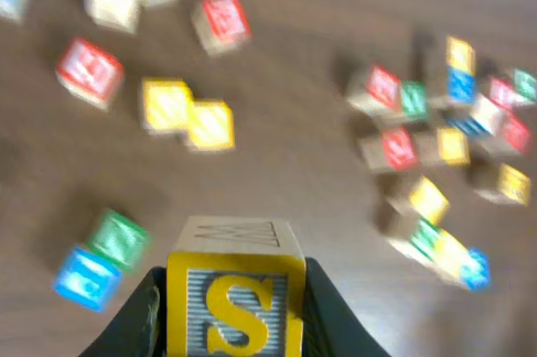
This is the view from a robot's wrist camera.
Query: Planning a pinch grasp on the blue block seen at [88, 279]: how wide is it in meters? Reply in plain English.
Result: I'd put it at 0.036 m.
Query: Quick check: width of the green cube seen at [118, 241] in meters? Reply in plain English.
Result: About 0.034 m.
Query: How distant is the blue block seen at [88, 279] from the green cube seen at [118, 241] in meters? Reply in plain English.
Result: The distance is about 0.030 m.
